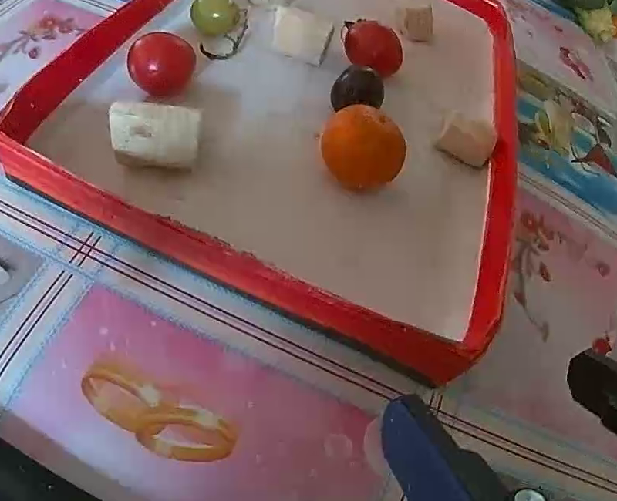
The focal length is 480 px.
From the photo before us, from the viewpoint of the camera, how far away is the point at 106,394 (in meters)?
0.136

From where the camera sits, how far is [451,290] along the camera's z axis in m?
0.190

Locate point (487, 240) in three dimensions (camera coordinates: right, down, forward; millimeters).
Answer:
(76, -5, 190)

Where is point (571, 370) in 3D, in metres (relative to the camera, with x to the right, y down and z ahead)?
(0.092, 0.038, 0.139)

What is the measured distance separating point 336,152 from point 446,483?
131 millimetres

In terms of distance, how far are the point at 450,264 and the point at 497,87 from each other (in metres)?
0.129

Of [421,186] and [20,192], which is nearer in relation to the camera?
[20,192]

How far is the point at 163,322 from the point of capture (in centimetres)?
15.4

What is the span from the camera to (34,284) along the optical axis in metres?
0.148

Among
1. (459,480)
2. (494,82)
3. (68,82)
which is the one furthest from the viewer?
(494,82)

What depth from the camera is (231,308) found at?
163 millimetres

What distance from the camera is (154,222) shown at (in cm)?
14.2

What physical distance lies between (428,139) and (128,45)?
160 mm

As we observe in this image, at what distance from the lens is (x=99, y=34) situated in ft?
0.633

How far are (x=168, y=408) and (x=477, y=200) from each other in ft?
0.547

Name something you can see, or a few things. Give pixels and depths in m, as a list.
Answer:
- red tray (498, 195): 0.199 m

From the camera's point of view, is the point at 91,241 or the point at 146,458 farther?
the point at 91,241

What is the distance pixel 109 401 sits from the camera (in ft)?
0.443
